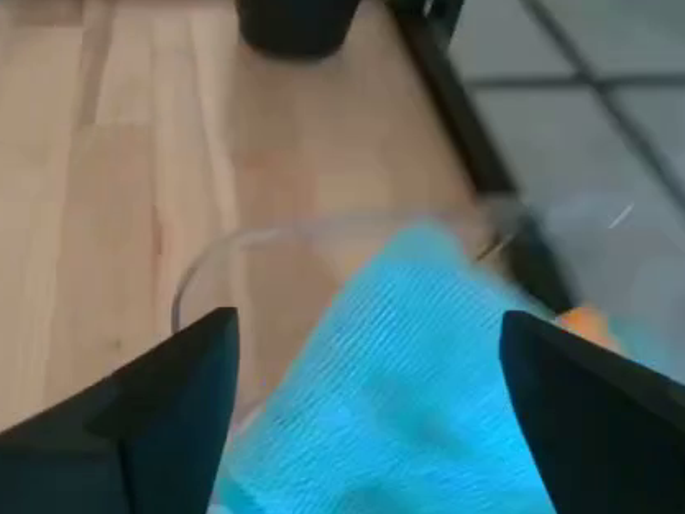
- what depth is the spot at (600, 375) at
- 79 mm
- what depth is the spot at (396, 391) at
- 168 mm
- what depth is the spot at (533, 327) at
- 99 mm
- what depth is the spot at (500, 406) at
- 175 mm
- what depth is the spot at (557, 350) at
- 88 mm
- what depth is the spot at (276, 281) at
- 279 mm
